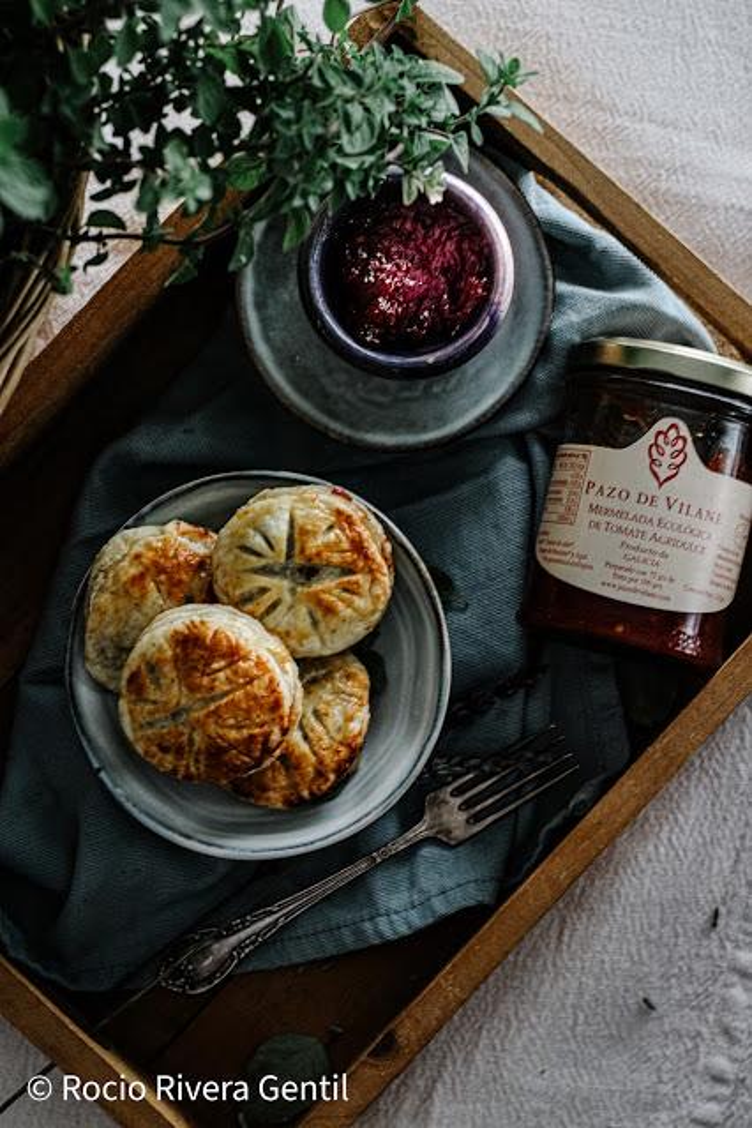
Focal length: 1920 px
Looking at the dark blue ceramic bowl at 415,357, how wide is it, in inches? About 3.0 inches.
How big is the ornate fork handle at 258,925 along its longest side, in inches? Maybe 4.8 inches.
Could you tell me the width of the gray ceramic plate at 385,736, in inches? My estimate is 5.9 inches.
